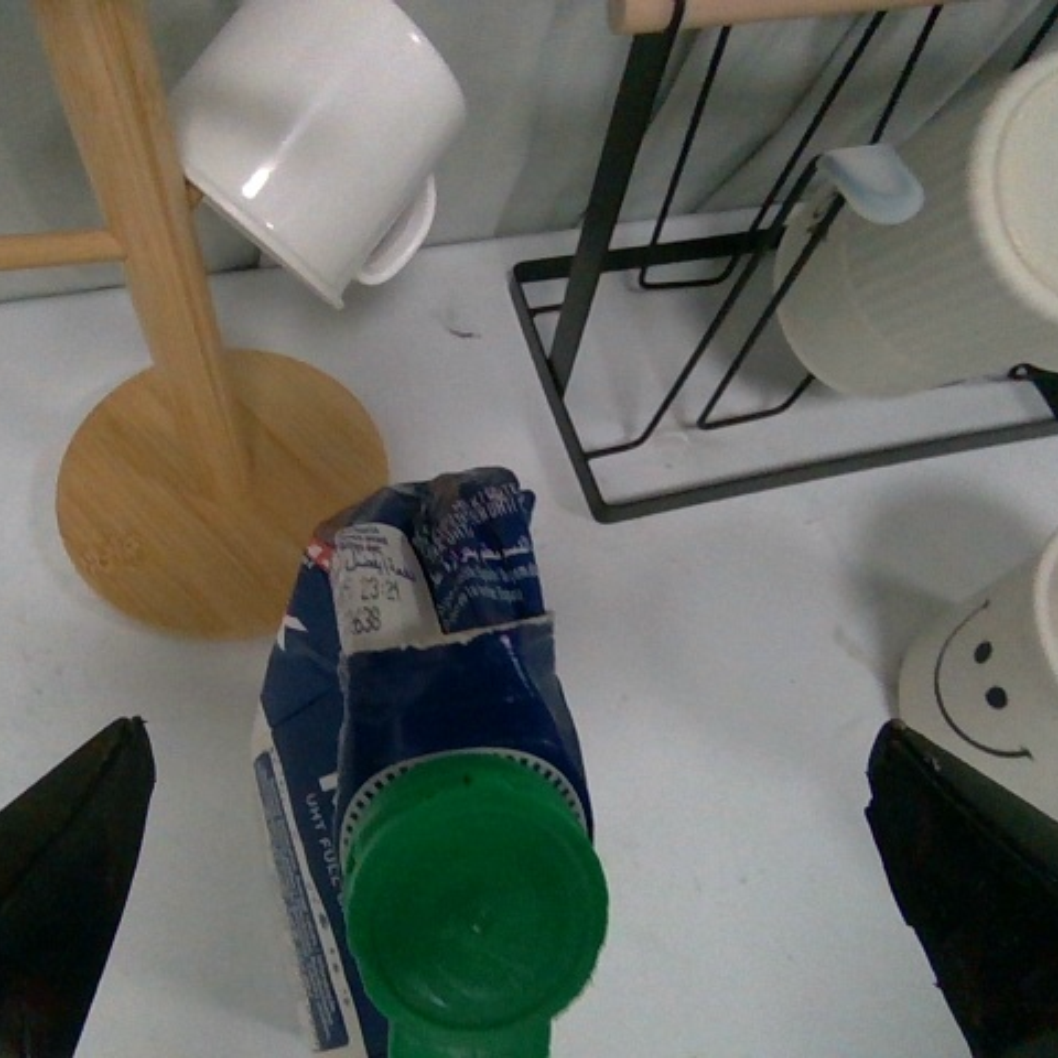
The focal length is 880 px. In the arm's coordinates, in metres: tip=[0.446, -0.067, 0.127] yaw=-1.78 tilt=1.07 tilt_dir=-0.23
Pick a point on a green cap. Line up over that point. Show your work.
Green cap: at (474, 882)
Spot straight below the gripper: (491, 729)
Error right in the image ~ -0.002 m
Error up in the image ~ -0.016 m
Image right, in the arm's axes = (cos(yaw), sin(yaw)) = (cos(-1.78), sin(-1.78)) = (-0.208, -0.978)
Image up, in the arm's axes = (-sin(yaw), cos(yaw)) = (0.978, -0.208)
Move = error right * image right + error up * image up = -0.002 * (-0.208, -0.978) + (-0.016) * (0.978, -0.208) = (-0.015, 0.005) m
Goal = tip + move = (0.446, -0.067) + (-0.015, 0.005) = (0.431, -0.062) m
Distance to move = sqrt((-0.015)**2 + 0.005**2) = 0.016 m
Lined up to begin with (within 0.02 m)? 0.016 < 0.02, so yes
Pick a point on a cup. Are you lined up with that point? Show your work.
Cup: at (318, 111)
Spot straight below the gripper: (491, 729)
Error right in the image ~ -0.033 m
Error up in the image ~ 0.173 m
Image right, in the arm's axes = (cos(yaw), sin(yaw)) = (cos(-1.78), sin(-1.78)) = (-0.208, -0.978)
Image up, in the arm's axes = (-sin(yaw), cos(yaw)) = (0.978, -0.208)
Move = error right * image right + error up * image up = -0.033 * (-0.208, -0.978) + 0.173 * (0.978, -0.208) = (0.176, -0.004) m
Goal = tip + move = (0.446, -0.067) + (0.176, -0.004) = (0.622, -0.071) m
Distance to move = sqrt(0.176**2 + (-0.004)**2) = 0.176 m
Lined up (within 0.02 m)? 0.176 >= 0.02, so no
